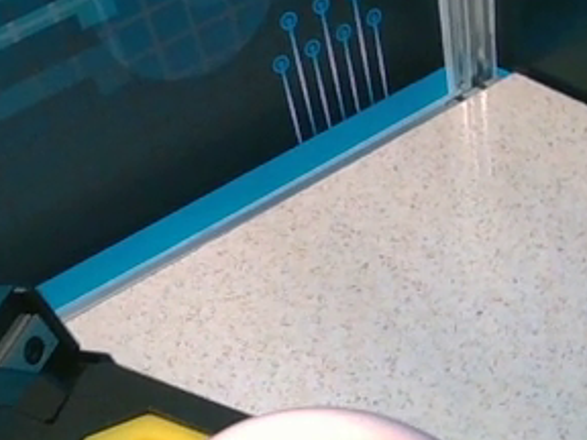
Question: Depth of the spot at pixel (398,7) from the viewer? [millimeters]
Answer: 825

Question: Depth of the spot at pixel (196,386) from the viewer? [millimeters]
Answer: 617

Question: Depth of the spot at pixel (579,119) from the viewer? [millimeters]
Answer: 775

